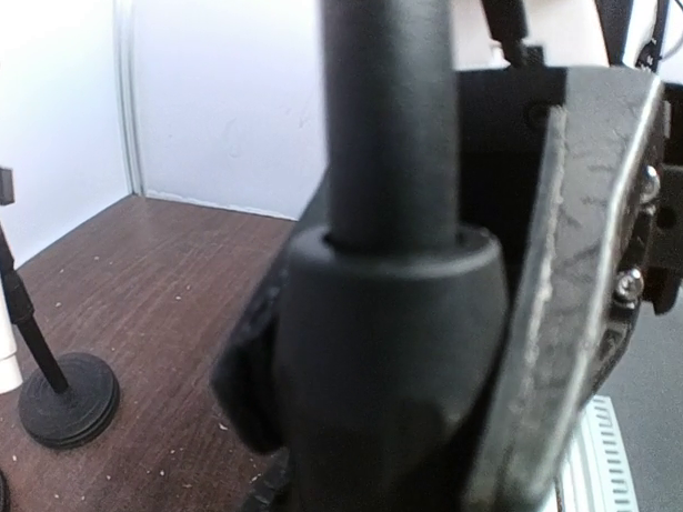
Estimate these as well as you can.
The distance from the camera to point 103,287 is 42.9cm.
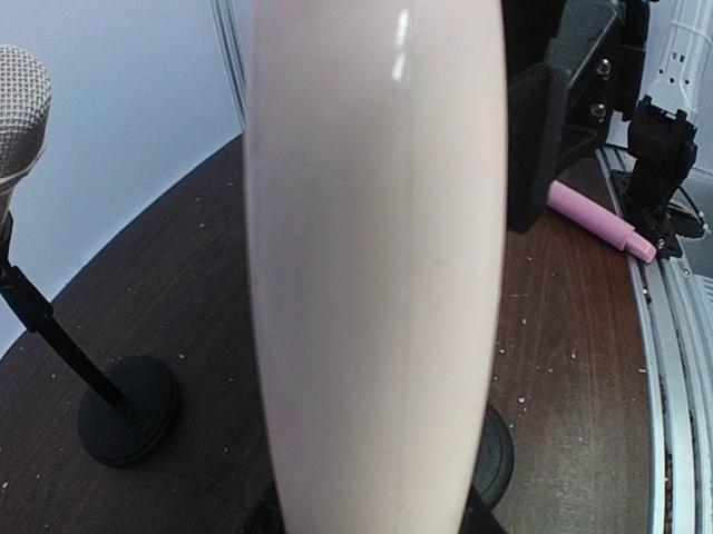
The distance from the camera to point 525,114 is 9.7cm.
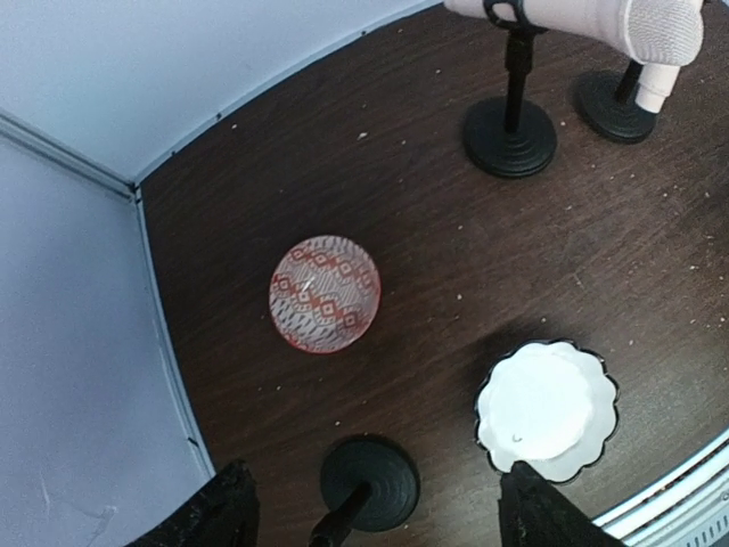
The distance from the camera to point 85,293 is 42.6cm.
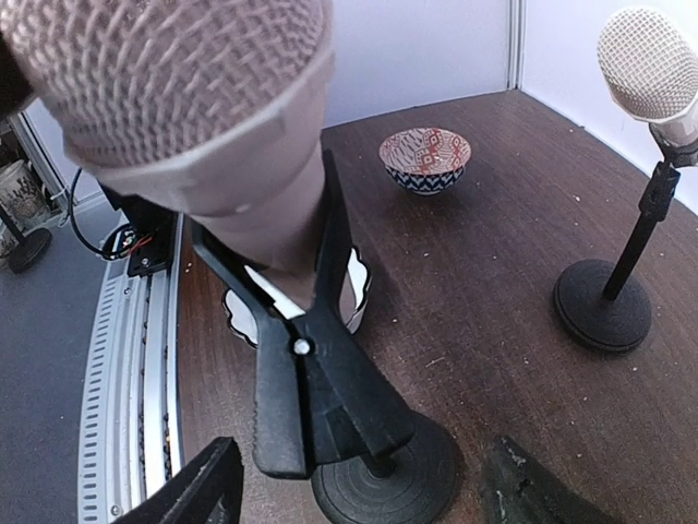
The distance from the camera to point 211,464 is 7.5cm.
